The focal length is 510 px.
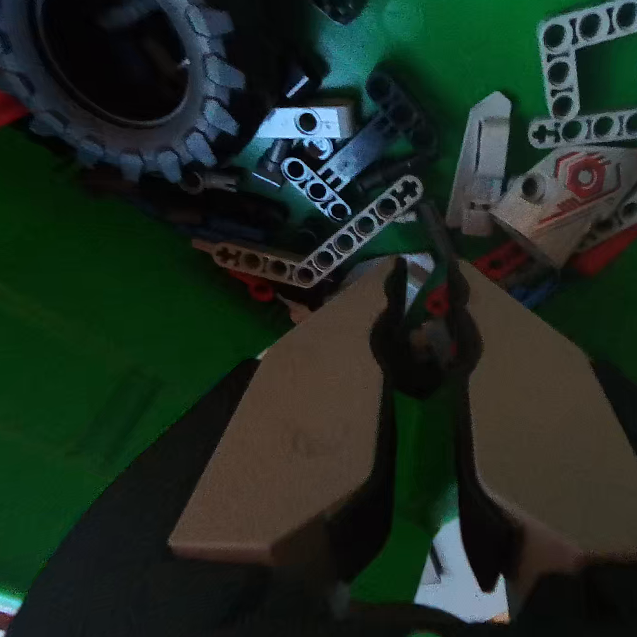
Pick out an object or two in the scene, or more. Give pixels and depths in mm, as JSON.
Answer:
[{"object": "black tyre", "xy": [106, 35], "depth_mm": 123}, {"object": "printed grey panel", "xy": [564, 192], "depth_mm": 123}, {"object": "green bin", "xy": [20, 329], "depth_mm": 132}, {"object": "long grey holed beam", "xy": [348, 238], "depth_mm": 155}]

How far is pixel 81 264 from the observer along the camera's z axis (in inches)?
5.84

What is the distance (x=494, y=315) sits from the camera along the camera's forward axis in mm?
101

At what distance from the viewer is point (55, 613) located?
6.6 cm

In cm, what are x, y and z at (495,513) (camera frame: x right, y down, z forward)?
(2.5, 2.7, 6.6)

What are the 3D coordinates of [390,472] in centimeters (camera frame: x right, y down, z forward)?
(1.2, 2.3, 7.7)

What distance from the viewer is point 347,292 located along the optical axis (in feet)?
0.379

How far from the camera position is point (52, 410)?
0.126 m

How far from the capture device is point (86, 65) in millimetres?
121

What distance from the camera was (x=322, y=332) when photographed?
0.104m

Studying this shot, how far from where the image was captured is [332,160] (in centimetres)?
13.9
